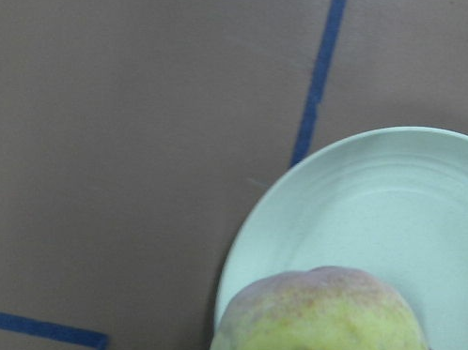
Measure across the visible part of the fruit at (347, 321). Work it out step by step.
Actual span ≈ 7.8 cm
Edges: (221, 321), (416, 321)
Span in pixels = 416 - 221 = 195 px
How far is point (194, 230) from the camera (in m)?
0.28
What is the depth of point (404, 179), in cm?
27.9
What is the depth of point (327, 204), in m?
0.27
